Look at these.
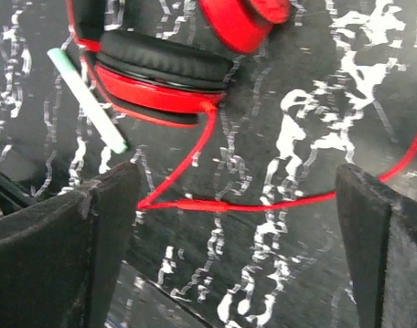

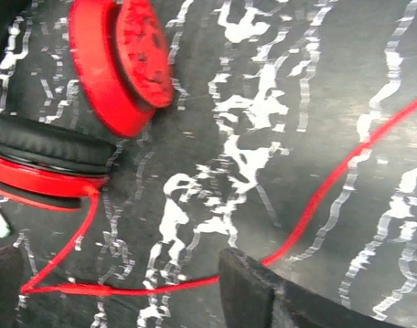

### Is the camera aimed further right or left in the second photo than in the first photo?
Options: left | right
right

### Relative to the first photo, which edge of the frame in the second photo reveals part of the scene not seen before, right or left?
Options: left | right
right

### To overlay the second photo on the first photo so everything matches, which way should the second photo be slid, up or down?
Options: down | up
up

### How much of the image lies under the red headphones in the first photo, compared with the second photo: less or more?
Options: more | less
more

